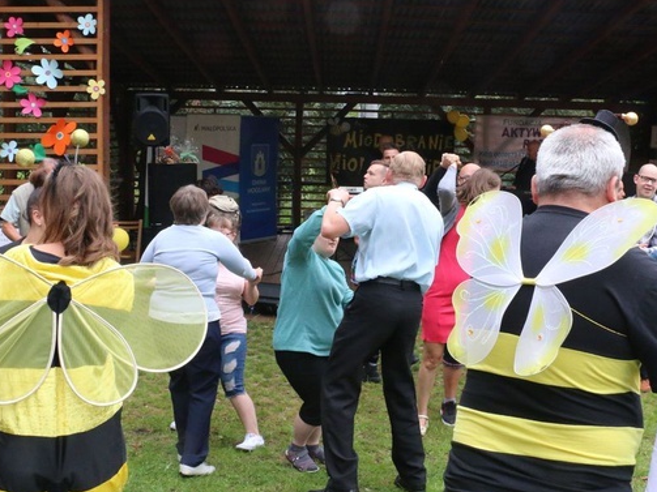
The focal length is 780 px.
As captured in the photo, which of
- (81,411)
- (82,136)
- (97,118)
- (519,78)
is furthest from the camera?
(519,78)

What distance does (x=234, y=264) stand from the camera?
3680 mm

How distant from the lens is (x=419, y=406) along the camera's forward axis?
4.64m

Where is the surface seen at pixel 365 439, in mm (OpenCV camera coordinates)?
(210, 1105, 4455)

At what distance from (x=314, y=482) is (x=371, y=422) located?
0.98 m

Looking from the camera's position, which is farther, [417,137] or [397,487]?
[417,137]

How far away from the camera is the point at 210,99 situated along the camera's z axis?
45.3 feet

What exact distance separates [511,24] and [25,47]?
5.34 meters

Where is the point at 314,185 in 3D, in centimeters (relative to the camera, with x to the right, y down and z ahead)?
(-26, -112, 1441)

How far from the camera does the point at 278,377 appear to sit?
575 cm

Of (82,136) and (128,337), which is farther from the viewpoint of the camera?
(82,136)

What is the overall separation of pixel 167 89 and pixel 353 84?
335cm

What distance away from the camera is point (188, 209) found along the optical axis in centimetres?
370

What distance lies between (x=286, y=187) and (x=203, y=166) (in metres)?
2.14

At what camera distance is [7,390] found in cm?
199

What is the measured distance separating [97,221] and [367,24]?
25.0 ft

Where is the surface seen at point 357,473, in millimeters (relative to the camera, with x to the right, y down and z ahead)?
(135, 1058, 3632)

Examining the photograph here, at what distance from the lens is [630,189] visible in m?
12.1

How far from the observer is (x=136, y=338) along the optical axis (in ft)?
6.81

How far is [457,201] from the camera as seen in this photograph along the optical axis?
484cm

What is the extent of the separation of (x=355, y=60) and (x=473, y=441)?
10.4 metres

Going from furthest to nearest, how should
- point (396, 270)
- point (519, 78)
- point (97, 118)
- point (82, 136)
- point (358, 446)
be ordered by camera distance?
1. point (519, 78)
2. point (97, 118)
3. point (82, 136)
4. point (358, 446)
5. point (396, 270)
